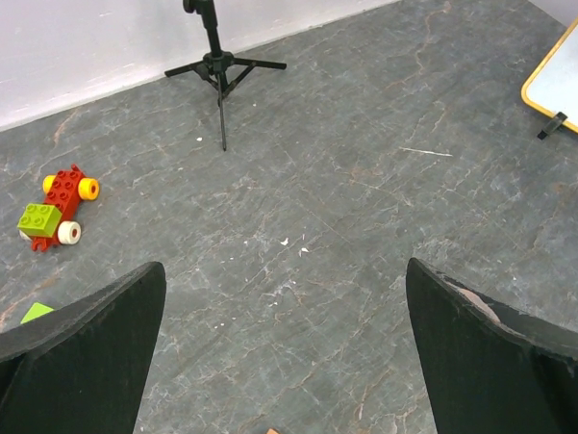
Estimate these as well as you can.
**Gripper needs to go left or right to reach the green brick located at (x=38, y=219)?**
left

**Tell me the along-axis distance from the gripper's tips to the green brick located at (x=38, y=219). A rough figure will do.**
0.21 m

